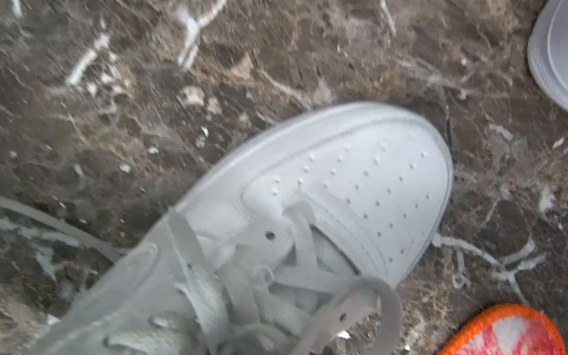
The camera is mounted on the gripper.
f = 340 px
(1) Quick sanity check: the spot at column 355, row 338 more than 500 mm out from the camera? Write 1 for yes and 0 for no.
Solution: 0
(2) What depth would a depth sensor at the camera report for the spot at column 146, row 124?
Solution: 201 mm
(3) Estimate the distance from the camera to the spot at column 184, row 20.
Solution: 210 mm
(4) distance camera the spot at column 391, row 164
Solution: 164 mm
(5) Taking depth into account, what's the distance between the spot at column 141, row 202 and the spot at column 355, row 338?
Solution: 149 mm
